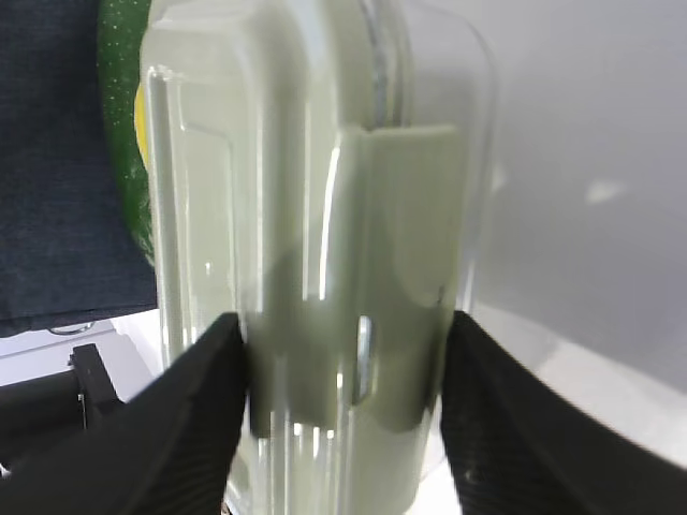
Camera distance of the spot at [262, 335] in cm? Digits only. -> 11.1
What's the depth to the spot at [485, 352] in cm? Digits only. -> 9.8
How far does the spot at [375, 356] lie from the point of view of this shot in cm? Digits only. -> 10.4
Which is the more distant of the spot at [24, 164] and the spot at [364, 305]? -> spot at [24, 164]
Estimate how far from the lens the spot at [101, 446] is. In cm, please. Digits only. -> 7.1
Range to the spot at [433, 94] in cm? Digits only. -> 14.7
